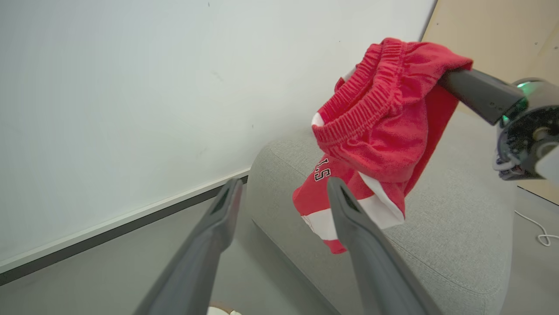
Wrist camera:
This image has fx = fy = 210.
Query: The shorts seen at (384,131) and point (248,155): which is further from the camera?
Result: point (248,155)
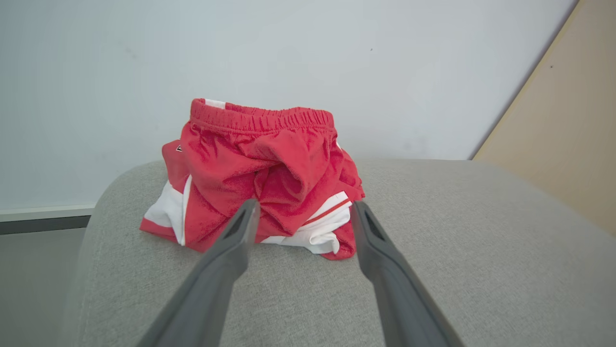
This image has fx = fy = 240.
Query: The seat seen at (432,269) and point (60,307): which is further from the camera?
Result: point (60,307)
